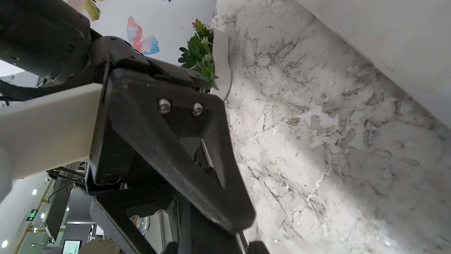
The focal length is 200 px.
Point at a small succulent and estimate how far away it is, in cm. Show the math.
Pixel: (195, 58)
Edges: (181, 56), (212, 53)
Size in pixels = √((212 − 181)² + (56 − 53)²) = 31 px
Actual size ≈ 6.1 cm
Depth = focal length × actual size ÷ size in pixels = 200 × 6.1 ÷ 31 = 39.4 cm
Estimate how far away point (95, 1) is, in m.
0.54
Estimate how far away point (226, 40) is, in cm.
41.6
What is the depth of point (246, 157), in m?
0.30
